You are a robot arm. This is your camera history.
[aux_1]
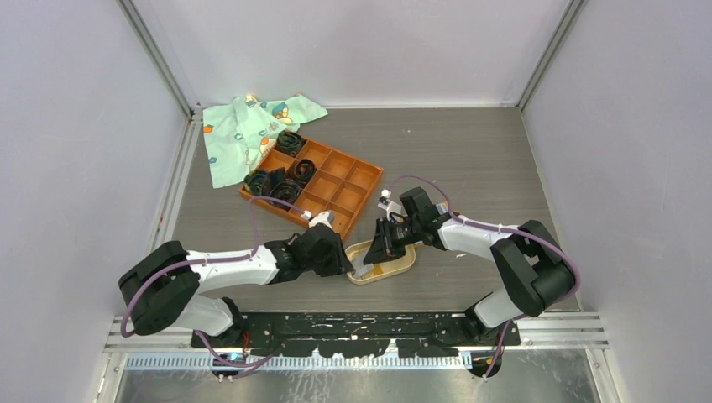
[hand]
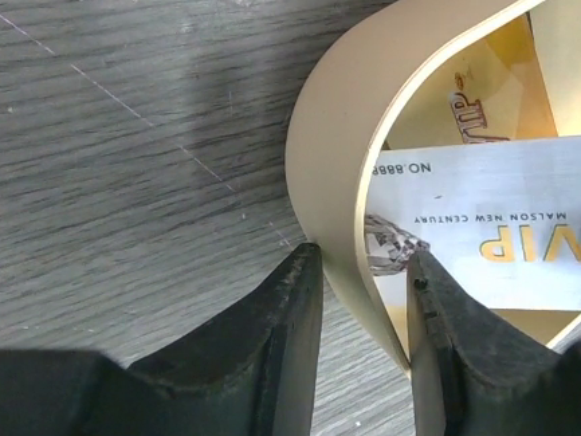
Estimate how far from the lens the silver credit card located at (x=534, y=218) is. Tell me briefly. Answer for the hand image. Depth: 13.2cm.
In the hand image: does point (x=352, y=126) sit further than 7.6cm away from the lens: yep
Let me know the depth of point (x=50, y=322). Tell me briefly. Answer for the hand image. Looks like 14.2cm.
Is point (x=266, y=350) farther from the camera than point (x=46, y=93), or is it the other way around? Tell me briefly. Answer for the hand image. Point (x=46, y=93), I'd say.
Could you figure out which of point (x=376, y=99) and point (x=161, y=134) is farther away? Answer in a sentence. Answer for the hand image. I'd go with point (x=161, y=134).
